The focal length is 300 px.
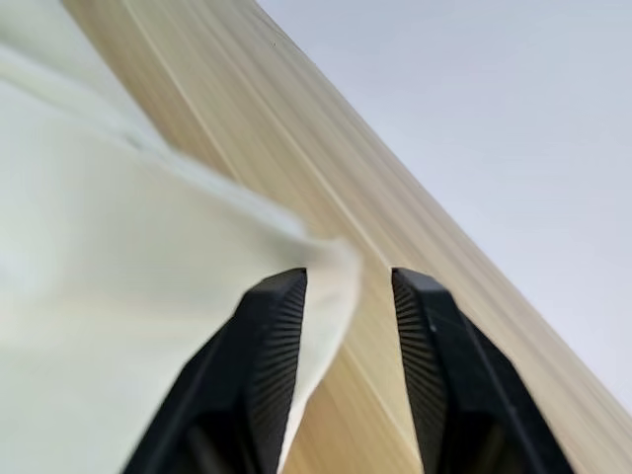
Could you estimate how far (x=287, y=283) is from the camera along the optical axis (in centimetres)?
7.7

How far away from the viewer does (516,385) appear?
61mm

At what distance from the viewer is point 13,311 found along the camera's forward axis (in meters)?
0.105

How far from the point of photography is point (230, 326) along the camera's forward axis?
2.51 inches

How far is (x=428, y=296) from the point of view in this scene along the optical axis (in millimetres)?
71

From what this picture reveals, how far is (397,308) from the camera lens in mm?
89

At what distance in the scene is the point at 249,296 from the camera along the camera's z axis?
7.0 centimetres
